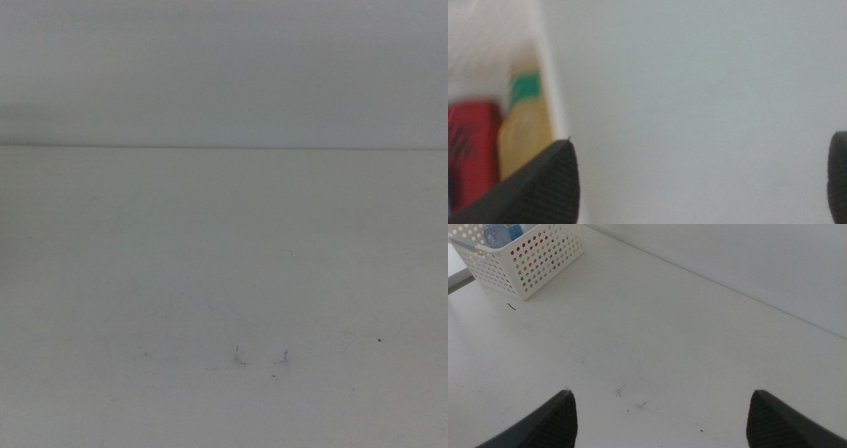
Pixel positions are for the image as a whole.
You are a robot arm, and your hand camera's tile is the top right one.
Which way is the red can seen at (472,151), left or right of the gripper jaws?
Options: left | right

left

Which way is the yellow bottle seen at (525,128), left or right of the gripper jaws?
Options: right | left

left

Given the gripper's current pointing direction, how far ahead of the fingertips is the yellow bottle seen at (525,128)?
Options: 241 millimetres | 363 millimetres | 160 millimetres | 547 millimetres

241 millimetres

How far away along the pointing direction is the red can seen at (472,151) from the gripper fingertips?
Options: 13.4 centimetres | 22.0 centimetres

22.0 centimetres

